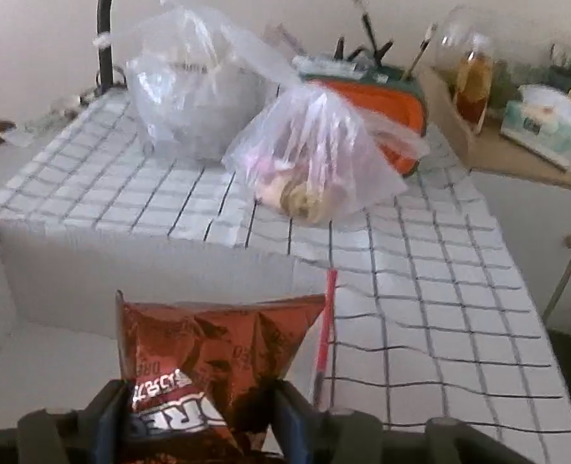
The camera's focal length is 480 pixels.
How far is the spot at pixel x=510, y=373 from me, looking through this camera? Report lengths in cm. The camera is 37.9 centimetres from the spot at pixel x=510, y=373.
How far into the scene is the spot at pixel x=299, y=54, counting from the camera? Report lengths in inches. Around 24.9 inches.
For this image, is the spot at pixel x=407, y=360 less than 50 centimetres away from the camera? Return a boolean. true
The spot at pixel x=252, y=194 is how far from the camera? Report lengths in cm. Approximately 57.7 centimetres.
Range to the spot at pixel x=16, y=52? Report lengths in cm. About 90.0 centimetres.
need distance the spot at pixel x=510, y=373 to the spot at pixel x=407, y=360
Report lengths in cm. Somewhere around 10.1 centimetres.
